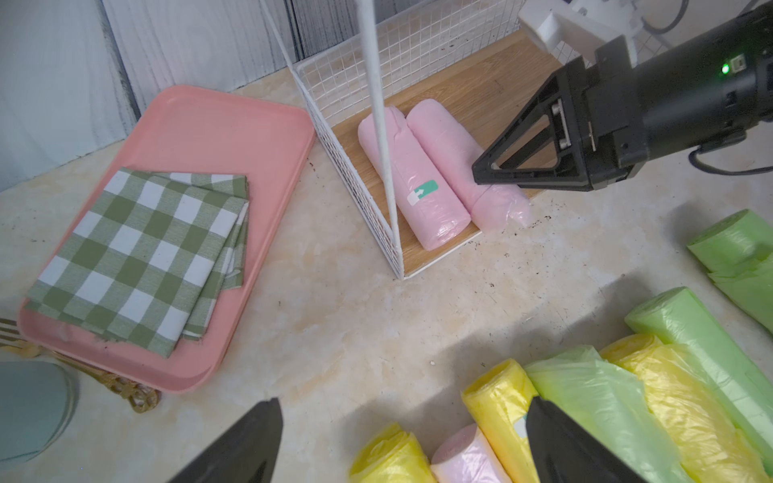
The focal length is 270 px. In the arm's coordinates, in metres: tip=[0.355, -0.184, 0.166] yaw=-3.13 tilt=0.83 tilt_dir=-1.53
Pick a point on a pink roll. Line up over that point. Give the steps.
Pink roll: pixel (451, 142)
Where the gripper would land: (402, 382)
Offset right in the picture ≈ 0.049 m
Offset up in the picture ≈ 0.192 m
Picture right, in the arm's axes = (cos(yaw), sin(yaw)) = (cos(-3.13), sin(-3.13)) = (-1.000, -0.012)
Picture up, in the arm's axes = (-sin(yaw), cos(yaw)) = (0.012, -1.000)
Move = offset right × picture right + offset up × picture up = 0.049 × (-1.000, -0.012) + 0.192 × (0.012, -1.000) = (-0.047, -0.193) m
Target = tip + move = (0.355, -0.184) + (-0.047, -0.193) = (0.308, -0.377) m
Distance to move = √((-0.047)² + (-0.193)²) = 0.199 m
Lined up to begin with (within 0.02 m)? 0.199 ≥ 0.02, so no
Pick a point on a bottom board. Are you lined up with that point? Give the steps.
Bottom board: pixel (480, 83)
Where the gripper would land: (402, 382)
Offset right in the picture ≈ 0.099 m
Offset up in the picture ≈ 0.311 m
Picture right, in the arm's axes = (cos(yaw), sin(yaw)) = (cos(-3.13), sin(-3.13)) = (-1.000, -0.012)
Picture up, in the arm's axes = (-sin(yaw), cos(yaw)) = (0.012, -1.000)
Move = offset right × picture right + offset up × picture up = 0.099 × (-1.000, -0.012) + 0.311 × (0.012, -1.000) = (-0.095, -0.312) m
Target = tip + move = (0.355, -0.184) + (-0.095, -0.312) = (0.260, -0.496) m
Distance to move = √((-0.095)² + (-0.312)²) = 0.326 m
Lined up (within 0.02 m)? 0.326 ≥ 0.02, so no
